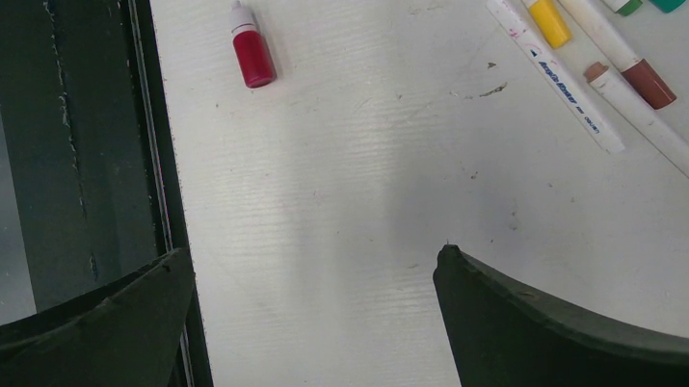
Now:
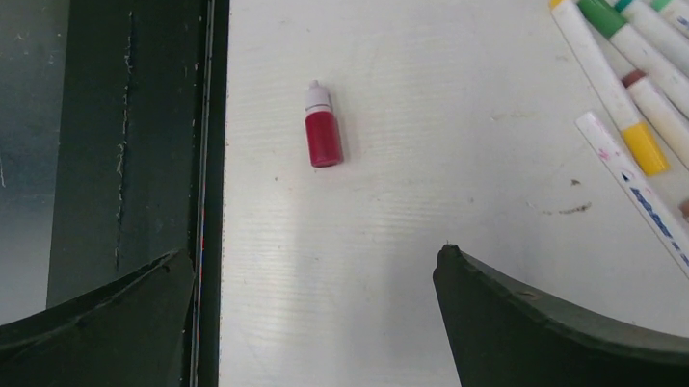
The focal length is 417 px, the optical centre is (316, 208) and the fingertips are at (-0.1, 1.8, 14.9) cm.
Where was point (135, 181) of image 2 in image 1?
[84, 130]
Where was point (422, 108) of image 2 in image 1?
[343, 13]
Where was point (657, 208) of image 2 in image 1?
[562, 77]
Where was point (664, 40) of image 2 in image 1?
out of view
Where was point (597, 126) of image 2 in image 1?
[505, 6]
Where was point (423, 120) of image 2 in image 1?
[346, 26]
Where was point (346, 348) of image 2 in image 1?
[307, 251]
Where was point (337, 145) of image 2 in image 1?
[268, 63]
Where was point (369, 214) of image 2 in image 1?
[308, 125]
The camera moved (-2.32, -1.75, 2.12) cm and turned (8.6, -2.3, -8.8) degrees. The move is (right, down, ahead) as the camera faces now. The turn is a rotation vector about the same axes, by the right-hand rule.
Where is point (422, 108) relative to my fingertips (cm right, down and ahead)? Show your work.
Same point in image 1: (343, 13)
Lens distortion: small
Corrected for the turn = (343, 13) rotated by (-8.6, 2.3, 8.8) degrees = (381, 91)
Shift in x = 381 - 422 = -41 px
Pixels from centre = 381 - 316 = 65 px
Depth = (focal length · move right - pixels from centre · move ahead) / shift = (417 · (-2.32) - 65 · 2.12) / (-41) = (-967.44 - 137.8) / (-41) = -1105.24 / (-41) = 27.0 cm
Right of the camera = (x - centre x) · depth / focal length = (422 - 316) · 27.0 / 417 = 6.9 cm
Down from the camera = (y - centre y) · depth / focal length = (108 - 208) · 27.0 / 417 = -6.5 cm
Offset = (right, down, depth) - fingertips = (6.9, -6.5, 27.0) - (-0.1, 1.8, 14.9) = (7.0, -8.3, 12.1) cm
Would closing now pinch that exact spot? no
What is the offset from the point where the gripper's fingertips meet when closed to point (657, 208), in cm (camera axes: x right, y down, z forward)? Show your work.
Same point in image 1: (562, 77)
Lens distortion: small
Corrected for the turn = (562, 77) rotated by (-8.6, 2.3, 8.8) degrees = (590, 180)
Shift in x = 590 - 657 = -67 px
Pixels from centre = 590 - 316 = 274 px
Depth = (focal length · move right - pixels from centre · move ahead) / shift = (417 · (-2.32) - 274 · 2.12) / (-67) = (-967.44 - 580.88) / (-67) = -1548.32 / (-67) = 23.1 cm
Right of the camera ≈ 19.1 cm
Down from the camera ≈ 0.0 cm
Offset = (right, down, depth) - fingertips = (19.1, 0.0, 23.1) - (-0.1, 1.8, 14.9) = (19.2, -1.8, 8.2) cm
Would closing now pinch that exact spot? no
